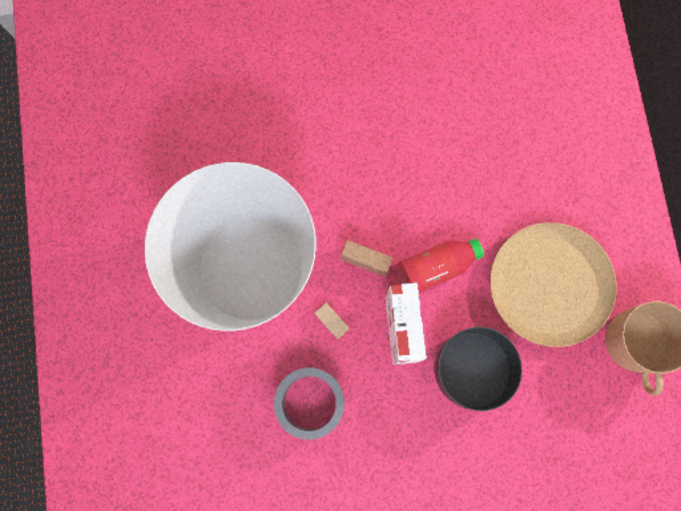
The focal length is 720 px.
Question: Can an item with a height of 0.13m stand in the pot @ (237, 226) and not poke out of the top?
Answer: Yes.

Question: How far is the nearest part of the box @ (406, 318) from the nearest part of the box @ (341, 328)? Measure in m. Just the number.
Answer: 0.06

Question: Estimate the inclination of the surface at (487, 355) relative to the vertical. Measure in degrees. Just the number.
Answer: 90

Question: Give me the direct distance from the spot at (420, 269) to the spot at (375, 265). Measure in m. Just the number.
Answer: 0.07

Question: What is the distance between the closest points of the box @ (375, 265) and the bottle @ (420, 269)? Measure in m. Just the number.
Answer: 0.01

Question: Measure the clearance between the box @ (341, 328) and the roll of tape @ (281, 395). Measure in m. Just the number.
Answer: 0.05

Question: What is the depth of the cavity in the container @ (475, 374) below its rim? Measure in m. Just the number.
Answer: 0.07

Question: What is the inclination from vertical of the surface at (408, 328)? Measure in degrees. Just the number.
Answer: 90

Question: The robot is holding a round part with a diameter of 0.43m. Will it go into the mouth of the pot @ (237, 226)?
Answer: No.

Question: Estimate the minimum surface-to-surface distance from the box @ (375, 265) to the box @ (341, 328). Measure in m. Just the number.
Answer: 0.07

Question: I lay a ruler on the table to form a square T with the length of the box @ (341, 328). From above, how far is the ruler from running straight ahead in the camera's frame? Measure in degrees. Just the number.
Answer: 48

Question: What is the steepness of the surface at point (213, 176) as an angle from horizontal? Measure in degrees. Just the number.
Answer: 81

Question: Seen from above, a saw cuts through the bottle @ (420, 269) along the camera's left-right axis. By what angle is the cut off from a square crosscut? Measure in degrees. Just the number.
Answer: 72

